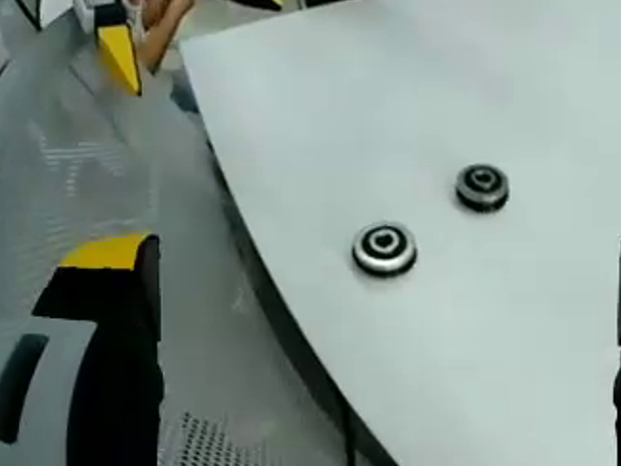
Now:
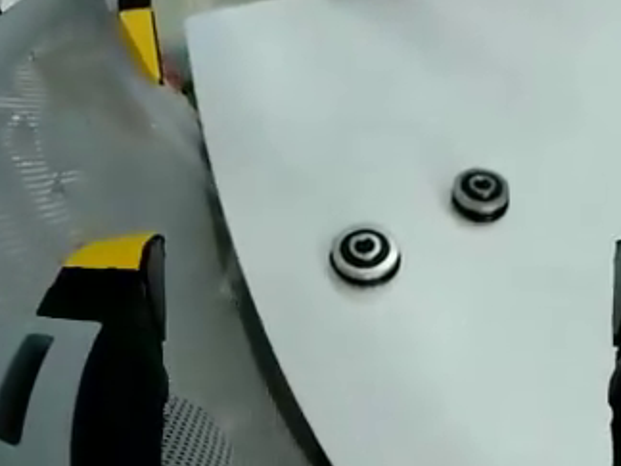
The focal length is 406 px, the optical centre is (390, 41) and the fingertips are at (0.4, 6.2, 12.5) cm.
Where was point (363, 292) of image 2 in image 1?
[384, 282]
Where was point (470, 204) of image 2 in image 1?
[474, 196]
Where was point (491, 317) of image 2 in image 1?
[504, 298]
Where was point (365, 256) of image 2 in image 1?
[384, 249]
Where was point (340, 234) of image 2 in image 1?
[360, 231]
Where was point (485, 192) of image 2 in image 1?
[487, 185]
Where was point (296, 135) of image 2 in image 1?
[304, 144]
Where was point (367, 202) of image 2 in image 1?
[377, 200]
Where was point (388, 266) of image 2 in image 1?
[406, 258]
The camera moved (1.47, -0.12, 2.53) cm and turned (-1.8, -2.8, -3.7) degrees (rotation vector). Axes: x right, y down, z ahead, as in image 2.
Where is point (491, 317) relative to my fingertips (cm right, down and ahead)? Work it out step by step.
Match in image 1: (504, 298)
Lens distortion: too large to triangulate
Depth ≈ 19.7 cm
Right of the camera ≈ 6.1 cm
Down from the camera ≈ 16.5 cm
From the fingertips = (right, down, depth) - fingertips = (6.1, 16.5, 19.7) - (0.4, 6.2, 12.5) = (5.7, 10.3, 7.2) cm
Between the fingers? no
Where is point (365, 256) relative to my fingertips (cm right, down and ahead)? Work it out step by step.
Match in image 1: (384, 249)
Lens distortion: large, but it mostly cancels out here
Without the rotation = (384, 249) rotated by (1.8, 2.8, 3.7) degrees = (391, 233)
Shift in x = 391 - 365 = 26 px
Pixels from centre = 391 - 390 = 1 px
Depth = (focal length · move right - pixels from centre · move ahead) / shift = (406 · 1.47 - 1 · 2.53) / 26 = (596.82 - 2.53) / 26 = 594.29 / 26 = 22.9 cm
Right of the camera ≈ -1.6 cm
Down from the camera ≈ 13.5 cm
From the fingertips = (right, down, depth) - fingertips = (-1.6, 13.5, 22.9) - (0.4, 6.2, 12.5) = (-2.0, 7.3, 10.4) cm
Between the fingers? no
